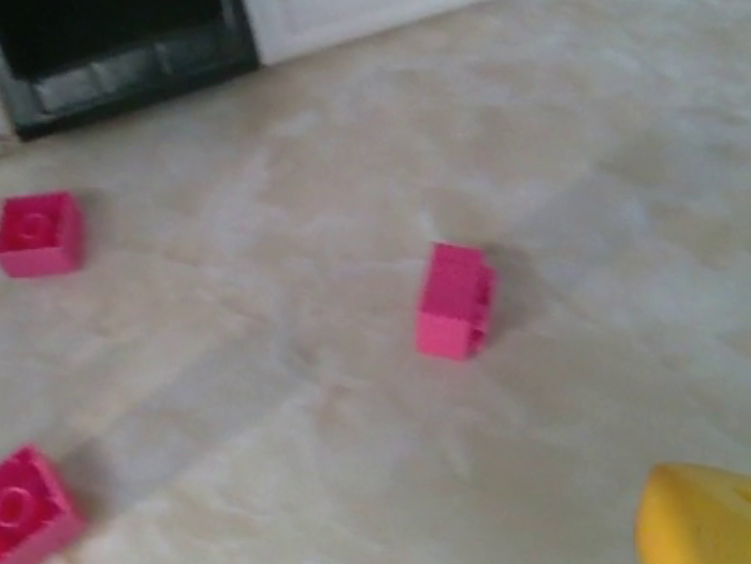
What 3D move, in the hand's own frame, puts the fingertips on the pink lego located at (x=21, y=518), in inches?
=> Left: 3.4 in, down: 4.9 in and forward: 4.4 in
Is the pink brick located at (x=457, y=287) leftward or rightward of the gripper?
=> Right
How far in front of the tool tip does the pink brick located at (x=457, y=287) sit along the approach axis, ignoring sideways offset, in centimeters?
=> 15.6 cm
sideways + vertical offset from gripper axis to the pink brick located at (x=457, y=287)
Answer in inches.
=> Right: 2.6 in and down: 2.4 in
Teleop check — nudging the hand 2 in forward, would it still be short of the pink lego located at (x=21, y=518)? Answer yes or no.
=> Yes
